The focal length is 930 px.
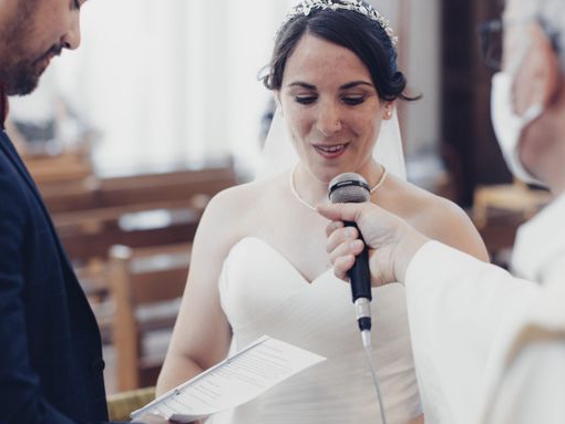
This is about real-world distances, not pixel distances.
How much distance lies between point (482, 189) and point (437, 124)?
1.49 m

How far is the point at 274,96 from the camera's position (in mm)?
2448

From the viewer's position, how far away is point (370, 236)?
1.93 m

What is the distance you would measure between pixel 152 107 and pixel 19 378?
25.2ft

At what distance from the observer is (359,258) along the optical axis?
1.89 metres

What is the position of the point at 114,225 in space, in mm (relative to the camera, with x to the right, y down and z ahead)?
(-817, 65, 4521)

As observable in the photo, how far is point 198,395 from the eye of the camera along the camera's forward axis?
68.6 inches

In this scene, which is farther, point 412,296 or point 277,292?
point 277,292

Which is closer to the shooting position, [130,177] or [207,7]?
[130,177]

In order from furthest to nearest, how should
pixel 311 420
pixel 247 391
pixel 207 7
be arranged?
pixel 207 7, pixel 311 420, pixel 247 391

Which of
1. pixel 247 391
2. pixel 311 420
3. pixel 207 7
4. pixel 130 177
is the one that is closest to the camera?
pixel 247 391

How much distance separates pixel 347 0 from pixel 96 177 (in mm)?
4790

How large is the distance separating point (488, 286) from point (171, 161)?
7.43m

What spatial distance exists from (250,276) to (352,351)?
307mm

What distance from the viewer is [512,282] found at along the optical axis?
1.69 m

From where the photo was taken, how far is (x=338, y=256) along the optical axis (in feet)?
6.32

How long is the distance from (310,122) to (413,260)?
1.88ft

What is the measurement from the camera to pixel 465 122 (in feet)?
32.5

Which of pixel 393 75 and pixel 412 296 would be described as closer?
pixel 412 296

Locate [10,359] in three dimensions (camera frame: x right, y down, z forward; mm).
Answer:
(-397, 215, 1349)

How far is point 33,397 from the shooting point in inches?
54.9

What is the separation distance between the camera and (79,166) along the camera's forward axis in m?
7.43

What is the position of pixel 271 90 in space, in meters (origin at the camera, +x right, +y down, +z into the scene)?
(-0.03, -0.31, 2.38)
